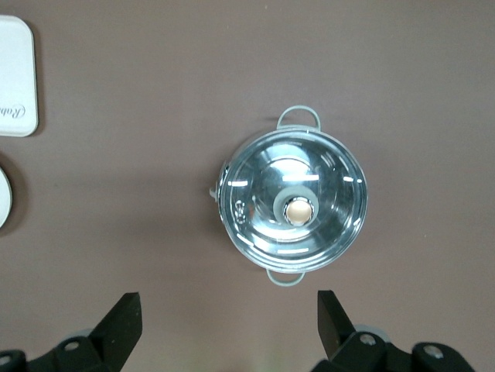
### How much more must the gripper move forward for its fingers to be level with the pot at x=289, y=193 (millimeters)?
About 291 mm

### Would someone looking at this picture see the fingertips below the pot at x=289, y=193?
Yes

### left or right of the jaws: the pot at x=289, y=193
Right

